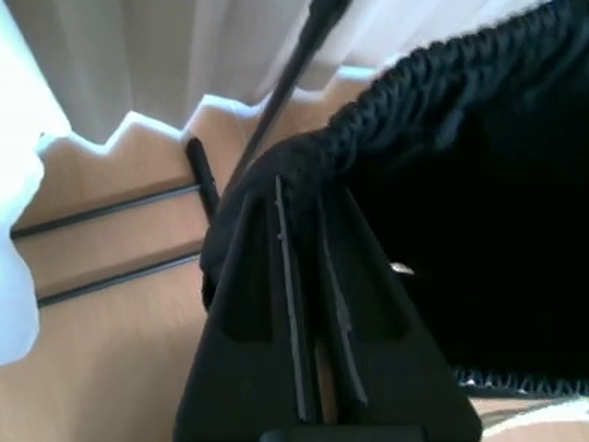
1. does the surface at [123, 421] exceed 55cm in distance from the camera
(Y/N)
Y
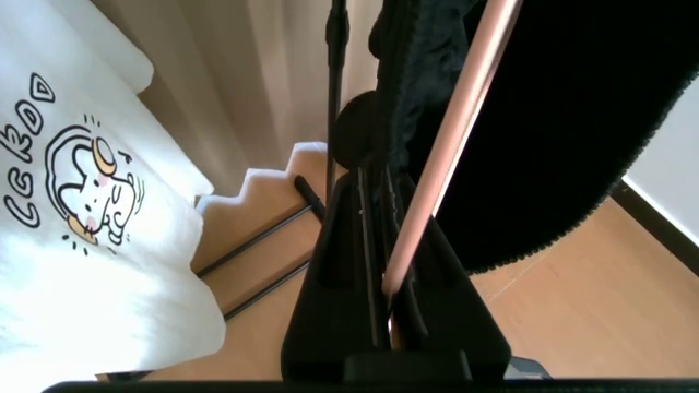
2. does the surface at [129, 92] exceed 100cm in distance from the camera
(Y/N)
N
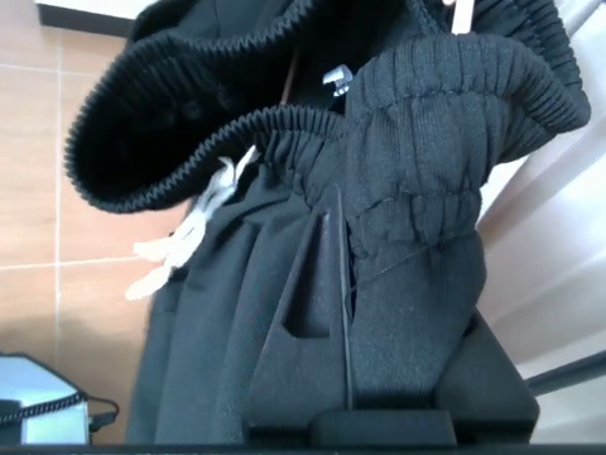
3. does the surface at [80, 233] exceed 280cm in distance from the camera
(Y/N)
N
